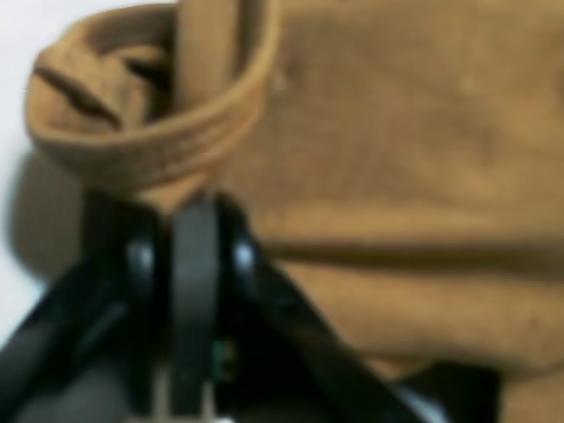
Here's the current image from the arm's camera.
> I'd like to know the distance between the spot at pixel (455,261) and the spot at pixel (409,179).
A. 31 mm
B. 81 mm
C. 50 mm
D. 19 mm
D
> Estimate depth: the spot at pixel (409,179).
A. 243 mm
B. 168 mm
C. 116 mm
C
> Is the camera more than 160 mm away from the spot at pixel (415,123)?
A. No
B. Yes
A
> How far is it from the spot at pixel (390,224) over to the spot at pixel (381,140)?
18 mm
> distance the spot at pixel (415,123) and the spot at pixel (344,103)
15 mm
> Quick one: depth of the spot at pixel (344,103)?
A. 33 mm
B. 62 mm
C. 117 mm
C
